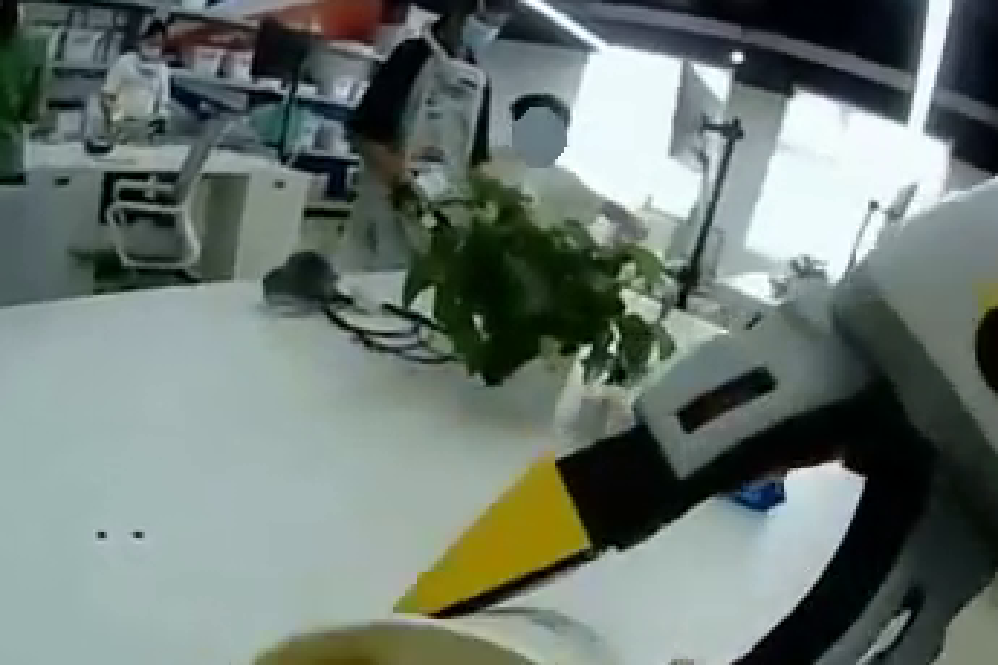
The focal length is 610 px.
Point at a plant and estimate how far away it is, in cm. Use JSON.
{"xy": [525, 287], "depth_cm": 74.3}
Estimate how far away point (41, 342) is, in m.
0.661
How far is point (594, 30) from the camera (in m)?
5.409
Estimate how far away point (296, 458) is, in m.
0.629
